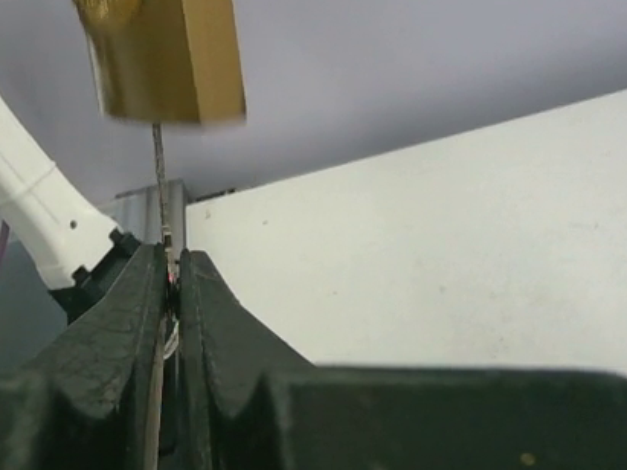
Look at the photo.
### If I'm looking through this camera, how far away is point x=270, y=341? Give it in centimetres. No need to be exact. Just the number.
10

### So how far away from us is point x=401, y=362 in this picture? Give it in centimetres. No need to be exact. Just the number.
59

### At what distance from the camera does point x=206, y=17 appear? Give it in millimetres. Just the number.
98

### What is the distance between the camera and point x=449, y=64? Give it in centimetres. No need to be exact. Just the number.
81

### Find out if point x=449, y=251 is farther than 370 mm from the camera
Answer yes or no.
Yes

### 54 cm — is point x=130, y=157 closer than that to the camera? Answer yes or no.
No

